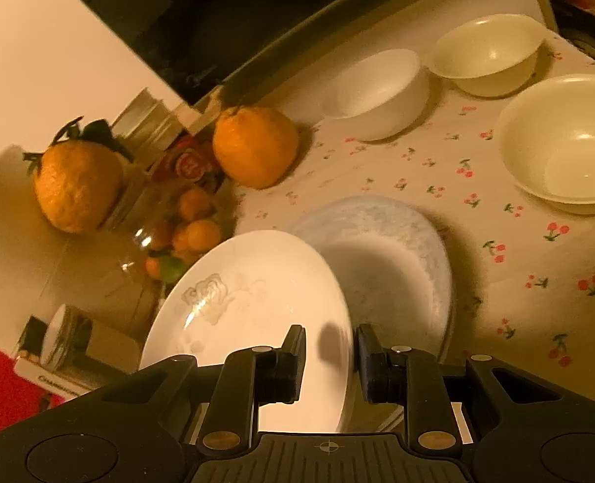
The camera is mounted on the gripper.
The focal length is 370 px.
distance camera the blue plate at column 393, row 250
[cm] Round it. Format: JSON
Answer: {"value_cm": 23}
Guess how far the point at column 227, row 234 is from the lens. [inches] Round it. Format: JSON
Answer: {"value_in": 16}
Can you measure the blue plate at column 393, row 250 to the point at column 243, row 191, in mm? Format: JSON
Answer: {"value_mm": 257}
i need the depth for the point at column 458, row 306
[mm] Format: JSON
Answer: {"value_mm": 200}
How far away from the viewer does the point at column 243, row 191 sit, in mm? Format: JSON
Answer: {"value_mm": 446}
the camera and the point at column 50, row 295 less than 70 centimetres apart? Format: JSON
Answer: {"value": true}
